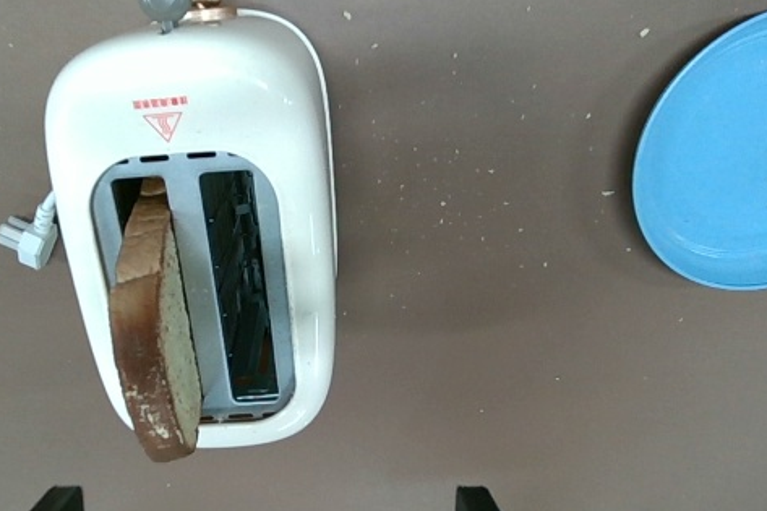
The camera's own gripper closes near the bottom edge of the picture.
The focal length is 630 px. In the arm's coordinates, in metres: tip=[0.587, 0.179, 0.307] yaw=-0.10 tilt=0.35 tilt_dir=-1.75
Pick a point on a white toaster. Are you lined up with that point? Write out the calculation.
White toaster: pixel (192, 214)
Going straight down, the gripper lands at: (298, 255)
Offset right in the image ≈ -0.050 m
Offset up in the image ≈ 0.020 m
Image right, in the arm's axes = (cos(yaw), sin(yaw)) = (cos(-0.10), sin(-0.10)) = (0.995, -0.100)
Image up, in the arm's axes = (-sin(yaw), cos(yaw)) = (0.100, 0.995)
Move = offset right × image right + offset up × image up = -0.050 × (0.995, -0.100) + 0.020 × (0.100, 0.995) = (-0.048, 0.025) m
Goal = tip + move = (0.587, 0.179) + (-0.048, 0.025) = (0.539, 0.204) m
Length of the move = √((-0.048)² + 0.025²) = 0.054 m
Lined up (within 0.02 m)? 0.054 ≥ 0.02, so no
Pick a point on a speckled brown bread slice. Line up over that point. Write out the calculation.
Speckled brown bread slice: pixel (156, 336)
Going straight down, the gripper lands at: (298, 255)
Offset right in the image ≈ -0.054 m
Offset up in the image ≈ -0.005 m
Image right, in the arm's axes = (cos(yaw), sin(yaw)) = (cos(-0.10), sin(-0.10)) = (0.995, -0.100)
Image up, in the arm's axes = (-sin(yaw), cos(yaw)) = (0.100, 0.995)
Move = offset right × image right + offset up × image up = -0.054 × (0.995, -0.100) + (-0.005) × (0.100, 0.995) = (-0.054, 0.000) m
Goal = tip + move = (0.587, 0.179) + (-0.054, 0.000) = (0.533, 0.179) m
Length of the move = √((-0.054)² + 0.000²) = 0.054 m
Lined up before moving (within 0.02 m)? 0.054 ≥ 0.02, so no
